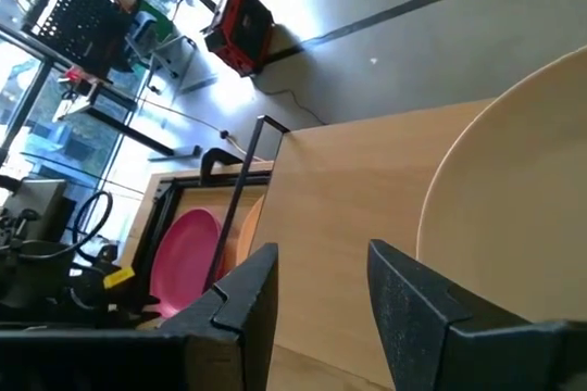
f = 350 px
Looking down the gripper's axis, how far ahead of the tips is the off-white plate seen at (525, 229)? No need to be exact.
The approach depth from the fingertips to the off-white plate seen at (525, 229) is about 3 inches.

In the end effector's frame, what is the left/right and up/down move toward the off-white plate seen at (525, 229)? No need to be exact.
The in-plane displacement from the gripper axis to the off-white plate seen at (525, 229) amounts to 5 inches to the right and 1 inch down.

